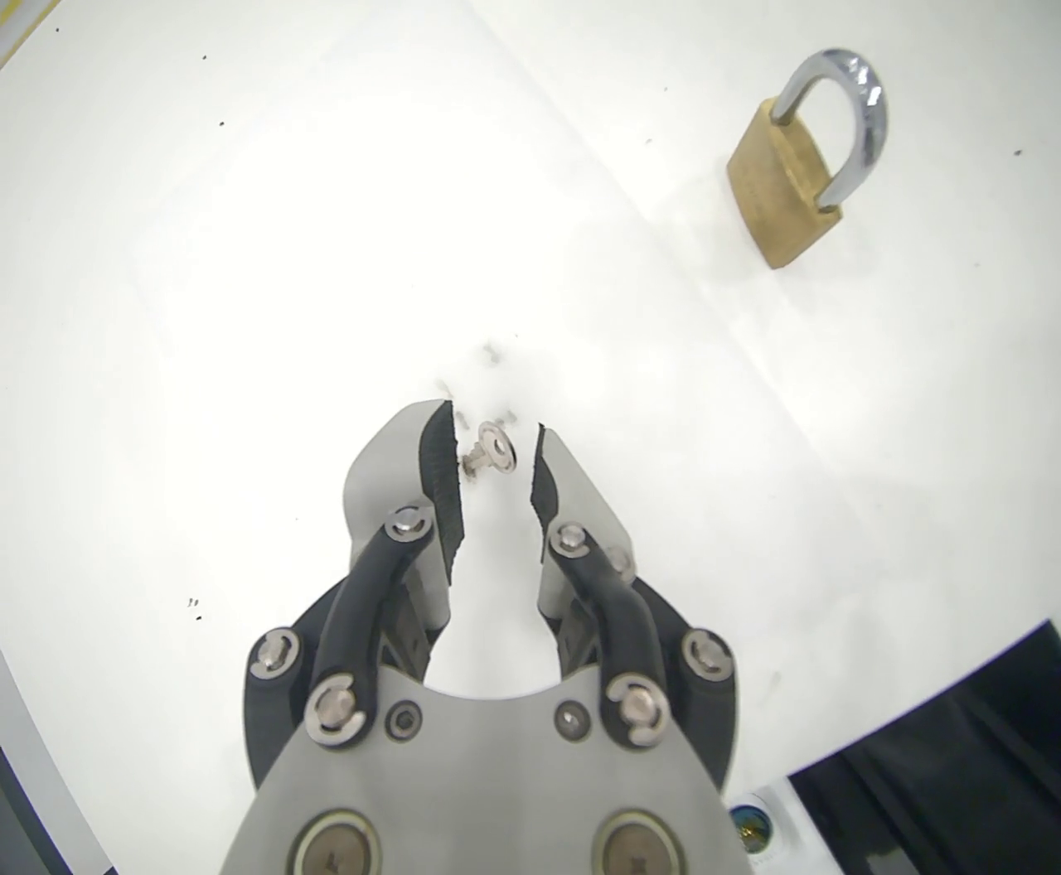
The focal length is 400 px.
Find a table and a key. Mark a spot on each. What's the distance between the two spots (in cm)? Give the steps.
Table: pixel (205, 247), depth ≈ 18.4 cm
Key: pixel (490, 448), depth ≈ 15.6 cm
Offset in the image plane ≈ 16.9 cm
Depth offset = 18.4 − 15.6 = 2.8 cm
Distance = √(offset in the image plane² + depth offset²) = √(16.9² + 2.8²) = 17.1 cm
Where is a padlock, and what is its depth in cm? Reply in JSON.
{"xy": [787, 190], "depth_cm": 12.0}
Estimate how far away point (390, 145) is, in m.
0.169
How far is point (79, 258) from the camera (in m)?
0.197
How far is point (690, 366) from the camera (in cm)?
14.9
